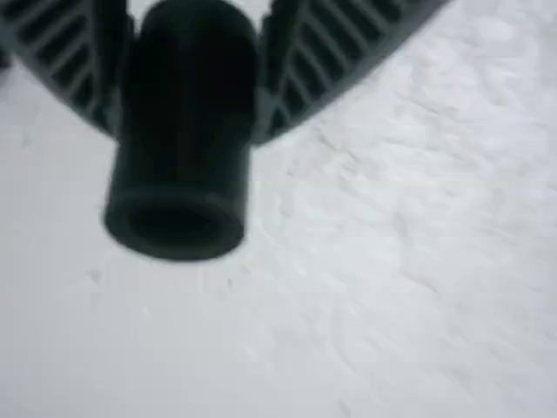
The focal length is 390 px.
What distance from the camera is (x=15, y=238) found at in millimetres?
280

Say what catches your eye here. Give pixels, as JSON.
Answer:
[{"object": "black sleeve", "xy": [177, 174]}]
